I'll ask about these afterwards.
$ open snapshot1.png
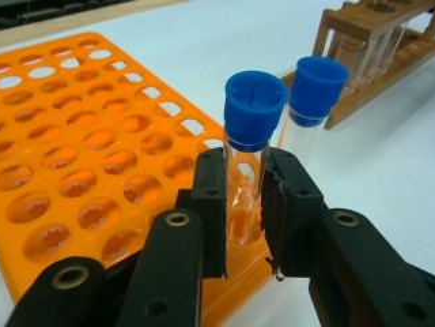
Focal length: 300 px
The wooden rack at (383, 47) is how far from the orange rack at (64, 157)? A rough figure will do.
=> Roughly 27 cm.
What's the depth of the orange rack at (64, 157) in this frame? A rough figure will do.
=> It's roughly 16 cm from the lens.
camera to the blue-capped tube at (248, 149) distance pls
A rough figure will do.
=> Estimated at 8 cm.
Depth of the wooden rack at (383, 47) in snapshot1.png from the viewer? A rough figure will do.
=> It's 26 cm away.
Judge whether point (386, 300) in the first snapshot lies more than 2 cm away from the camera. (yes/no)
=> yes
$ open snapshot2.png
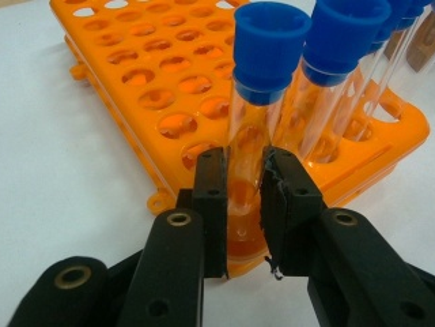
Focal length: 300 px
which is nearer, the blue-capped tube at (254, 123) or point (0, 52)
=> Should be the blue-capped tube at (254, 123).
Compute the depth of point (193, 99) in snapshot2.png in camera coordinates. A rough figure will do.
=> Roughly 15 cm from the viewpoint.
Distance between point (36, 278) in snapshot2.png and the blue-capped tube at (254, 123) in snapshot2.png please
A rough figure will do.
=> They're about 14 cm apart.
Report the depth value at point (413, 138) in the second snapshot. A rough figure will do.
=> Estimated at 14 cm.
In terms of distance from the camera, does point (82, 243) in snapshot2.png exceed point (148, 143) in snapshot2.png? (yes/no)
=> yes
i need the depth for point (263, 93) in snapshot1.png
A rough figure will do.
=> 7 cm.
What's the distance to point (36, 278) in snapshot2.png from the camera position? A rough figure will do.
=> 14 cm.
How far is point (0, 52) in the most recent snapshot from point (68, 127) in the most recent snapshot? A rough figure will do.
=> I'd say 13 cm.
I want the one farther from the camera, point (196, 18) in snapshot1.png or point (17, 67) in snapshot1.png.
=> Point (196, 18) in snapshot1.png.
